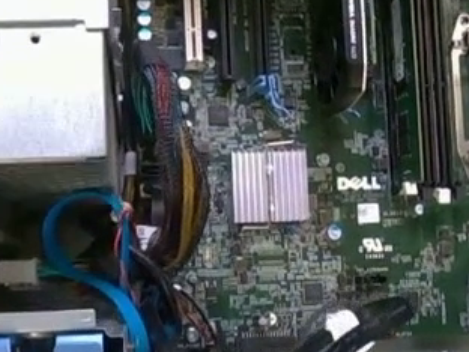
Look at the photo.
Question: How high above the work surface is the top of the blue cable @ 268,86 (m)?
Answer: Approx. 0.031 m.

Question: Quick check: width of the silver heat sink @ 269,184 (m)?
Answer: Approx. 0.042 m.

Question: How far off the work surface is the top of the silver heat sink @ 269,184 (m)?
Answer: Approx. 0.024 m.

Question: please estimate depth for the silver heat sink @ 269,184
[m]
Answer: Approx. 0.337 m.

